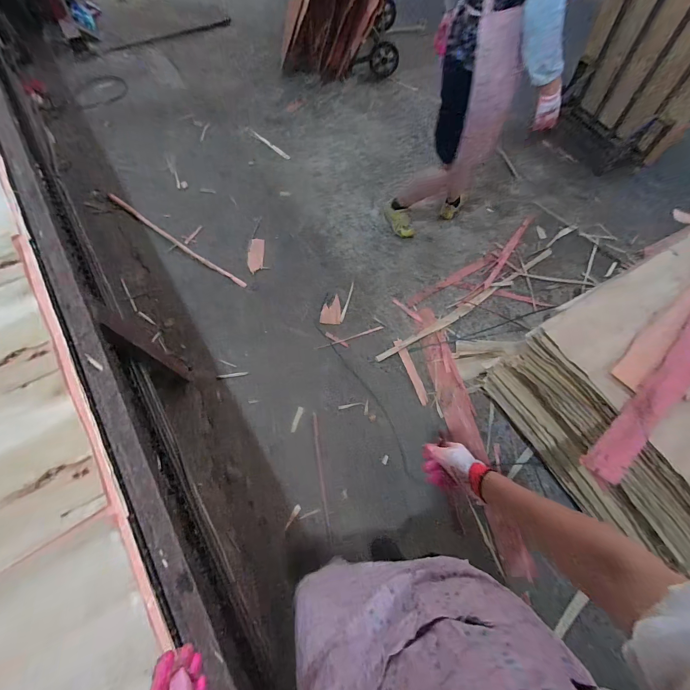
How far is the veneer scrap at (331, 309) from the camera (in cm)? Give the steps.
Edge pixels: (334, 294), (334, 325)
Real size: about 16.0 cm
Size in pixels = 325 - 294 = 31 px
Focal length: about 310 px
Distance from the camera = focal length * real size / size in pixels = 310 * 16.0 / 31 = 160.0 cm
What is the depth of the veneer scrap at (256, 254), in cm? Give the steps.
Edge pixels: (257, 238), (254, 273)
Real size: about 19.6 cm
Size in pixels = sqrt((257 - 254)^2 + (273 - 238)^2) = 35 px
Distance from the camera = focal length * real size / size in pixels = 310 * 19.6 / 35 = 173.6 cm
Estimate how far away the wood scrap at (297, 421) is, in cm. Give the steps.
Edge pixels: (301, 406), (292, 433)
Real size: about 13.0 cm
Size in pixels = sqrt((301 - 292)^2 + (433 - 406)^2) = 28 px
Distance from the camera = focal length * real size / size in pixels = 310 * 13.0 / 28 = 143.9 cm
